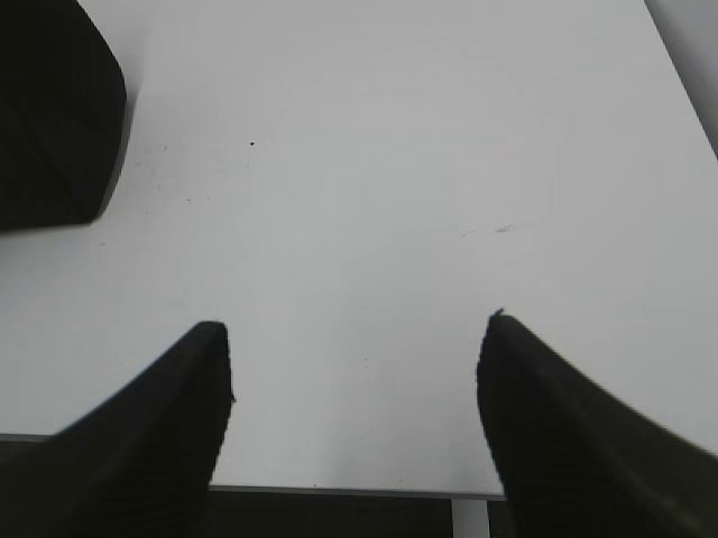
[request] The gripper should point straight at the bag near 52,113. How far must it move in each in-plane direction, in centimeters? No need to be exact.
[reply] left 20 and up 0
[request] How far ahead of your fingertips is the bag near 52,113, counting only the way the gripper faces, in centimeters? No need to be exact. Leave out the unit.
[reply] 28
